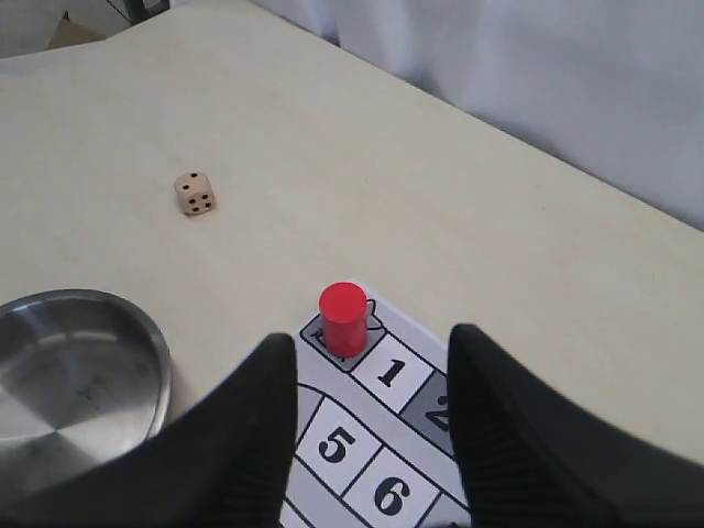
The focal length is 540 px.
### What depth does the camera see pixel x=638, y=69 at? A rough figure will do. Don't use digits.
Forty-five centimetres.

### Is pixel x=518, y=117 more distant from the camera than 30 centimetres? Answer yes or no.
Yes.

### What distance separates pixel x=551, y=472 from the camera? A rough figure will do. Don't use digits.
Six centimetres.

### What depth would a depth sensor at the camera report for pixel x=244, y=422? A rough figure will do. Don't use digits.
Eight centimetres.

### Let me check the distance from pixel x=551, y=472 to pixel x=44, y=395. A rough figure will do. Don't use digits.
Forty-three centimetres.

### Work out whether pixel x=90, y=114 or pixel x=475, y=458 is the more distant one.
Pixel x=90, y=114.

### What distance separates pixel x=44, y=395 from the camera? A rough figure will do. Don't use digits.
Forty centimetres.

